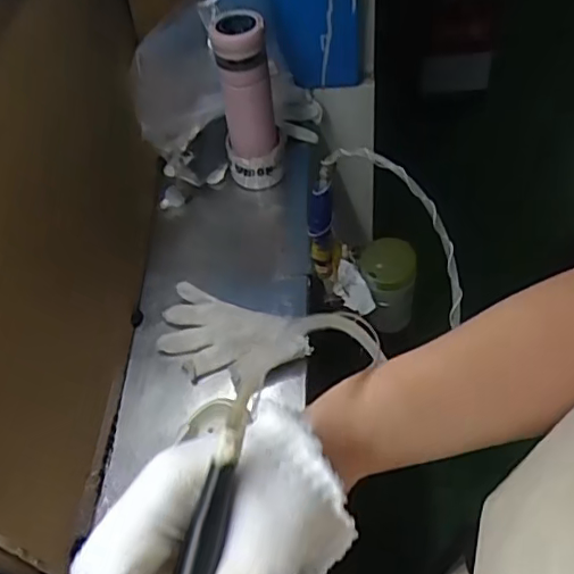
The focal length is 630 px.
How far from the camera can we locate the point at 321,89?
108.4 cm

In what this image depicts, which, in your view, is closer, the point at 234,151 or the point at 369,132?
the point at 234,151

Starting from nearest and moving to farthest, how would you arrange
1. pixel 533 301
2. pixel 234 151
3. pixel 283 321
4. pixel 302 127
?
pixel 533 301 < pixel 283 321 < pixel 234 151 < pixel 302 127

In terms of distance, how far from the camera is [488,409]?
0.30 meters

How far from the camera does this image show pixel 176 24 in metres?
0.89

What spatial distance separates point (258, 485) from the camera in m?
0.24

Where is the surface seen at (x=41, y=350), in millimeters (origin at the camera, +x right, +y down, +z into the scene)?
(-332, 86, 860)

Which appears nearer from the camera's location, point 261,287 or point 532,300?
point 532,300

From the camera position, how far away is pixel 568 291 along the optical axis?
1.081 ft

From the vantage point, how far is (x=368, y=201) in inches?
47.58

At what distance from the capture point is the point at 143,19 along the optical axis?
865 mm

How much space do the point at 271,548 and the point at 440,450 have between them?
0.349 feet

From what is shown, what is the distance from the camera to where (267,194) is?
0.95 m

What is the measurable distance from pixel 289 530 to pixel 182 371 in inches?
20.34

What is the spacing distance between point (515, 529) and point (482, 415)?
2.48 inches

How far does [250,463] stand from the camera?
24.9 cm

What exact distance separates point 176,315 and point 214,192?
0.792 feet

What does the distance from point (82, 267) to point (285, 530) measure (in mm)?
639

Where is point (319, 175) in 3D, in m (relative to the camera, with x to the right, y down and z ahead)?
(0.035, -0.119, 0.681)

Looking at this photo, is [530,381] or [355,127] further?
[355,127]

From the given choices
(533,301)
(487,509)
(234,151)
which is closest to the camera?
(487,509)

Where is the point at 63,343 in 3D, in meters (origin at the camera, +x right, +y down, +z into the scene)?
(-0.302, 0.077, 0.858)

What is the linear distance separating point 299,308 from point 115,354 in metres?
0.27
